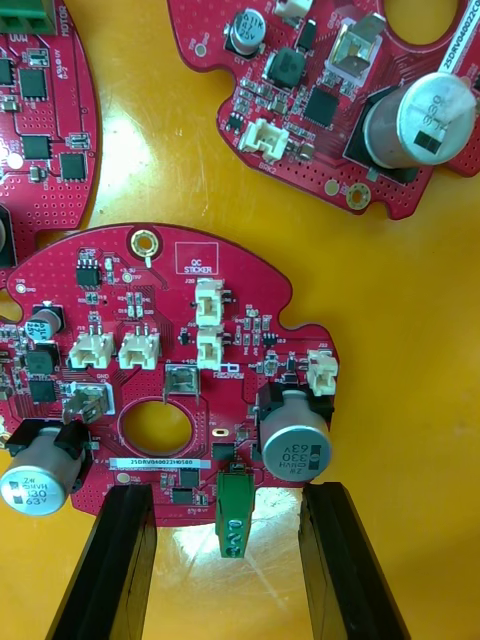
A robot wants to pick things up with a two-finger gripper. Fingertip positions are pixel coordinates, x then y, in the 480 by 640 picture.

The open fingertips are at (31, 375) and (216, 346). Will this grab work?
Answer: No

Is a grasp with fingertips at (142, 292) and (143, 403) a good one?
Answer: Yes

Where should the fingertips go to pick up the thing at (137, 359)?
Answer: [[111, 293], [123, 400]]

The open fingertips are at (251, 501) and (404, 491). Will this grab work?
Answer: No

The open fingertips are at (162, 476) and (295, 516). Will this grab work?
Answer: Yes

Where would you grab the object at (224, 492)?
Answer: [[174, 496], [292, 500]]

